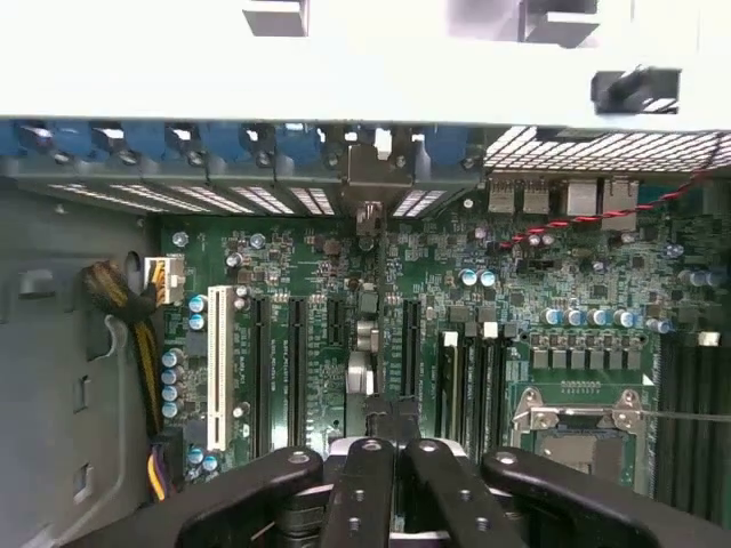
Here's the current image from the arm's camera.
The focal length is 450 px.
How far apart, point to point, are the processor socket at (583, 417) and the surface at (201, 43)?
Roughly 9.9 inches.
please estimate depth for the motherboard at (298, 275)
Roughly 9.6 inches.
Depth estimate for the processor socket at (583, 417), please.
Roughly 9.7 inches.
Estimate, in the real 3D scene, the distance from the motherboard at (298, 275) to the surface at (629, 277).
Roughly 7.1 inches.
Which is the more distant of the surface at (179, 97) and the surface at (592, 282)?
The surface at (592, 282).
farther from camera: the surface at (521, 78) or the surface at (664, 297)?
The surface at (664, 297).
